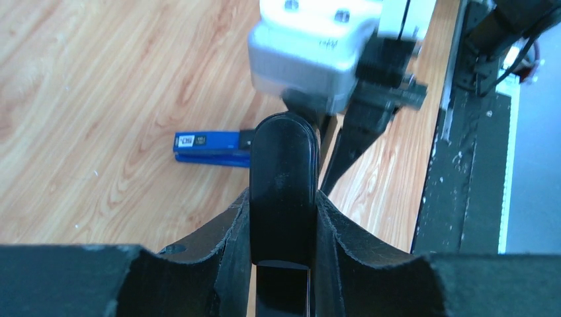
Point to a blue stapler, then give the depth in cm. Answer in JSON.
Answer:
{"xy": [211, 146], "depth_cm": 33.2}

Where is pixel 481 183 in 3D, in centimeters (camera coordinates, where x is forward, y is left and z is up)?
(41.7, -28.9, -3.3)

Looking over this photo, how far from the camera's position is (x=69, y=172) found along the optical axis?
34.3 cm

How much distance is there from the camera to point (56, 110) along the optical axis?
36.2 cm

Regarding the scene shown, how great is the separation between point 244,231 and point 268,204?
20 mm

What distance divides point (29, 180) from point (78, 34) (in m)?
0.21

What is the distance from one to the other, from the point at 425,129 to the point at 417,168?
67mm

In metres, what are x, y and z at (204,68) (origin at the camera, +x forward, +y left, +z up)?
(0.412, 0.117, 0.134)

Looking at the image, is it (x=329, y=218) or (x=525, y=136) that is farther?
(x=525, y=136)

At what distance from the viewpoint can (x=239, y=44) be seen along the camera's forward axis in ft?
1.42

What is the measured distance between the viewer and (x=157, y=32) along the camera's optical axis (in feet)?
1.37

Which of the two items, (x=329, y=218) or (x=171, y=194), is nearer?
(x=329, y=218)

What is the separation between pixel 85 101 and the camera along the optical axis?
14.61 inches

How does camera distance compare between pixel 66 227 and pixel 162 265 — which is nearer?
pixel 162 265

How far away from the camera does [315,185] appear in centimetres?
11.9

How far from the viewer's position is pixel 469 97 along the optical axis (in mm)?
464

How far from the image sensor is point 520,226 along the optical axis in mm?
407

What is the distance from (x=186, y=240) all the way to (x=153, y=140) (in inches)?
12.77
